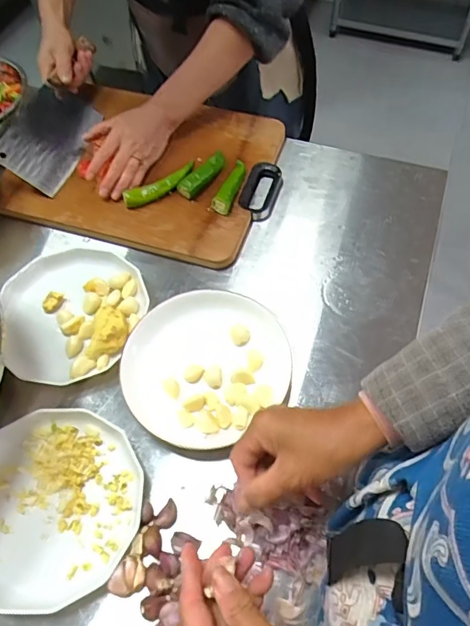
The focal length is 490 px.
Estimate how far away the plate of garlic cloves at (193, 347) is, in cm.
58.0
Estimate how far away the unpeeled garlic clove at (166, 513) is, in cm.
51.6
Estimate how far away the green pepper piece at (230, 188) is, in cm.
72.1
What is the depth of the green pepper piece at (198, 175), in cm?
73.4
